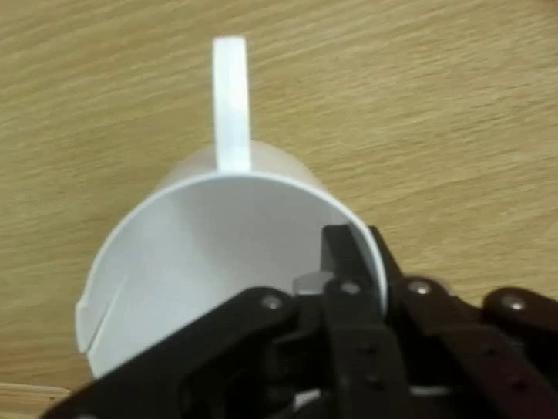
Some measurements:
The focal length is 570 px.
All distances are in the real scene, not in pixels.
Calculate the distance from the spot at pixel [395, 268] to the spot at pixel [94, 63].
roughly 6.7 inches
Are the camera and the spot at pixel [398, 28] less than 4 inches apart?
No
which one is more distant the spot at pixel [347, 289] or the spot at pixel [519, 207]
The farther one is the spot at pixel [519, 207].
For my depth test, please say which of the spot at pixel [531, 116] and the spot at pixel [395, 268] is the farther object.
the spot at pixel [531, 116]
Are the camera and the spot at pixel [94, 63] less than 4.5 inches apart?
No
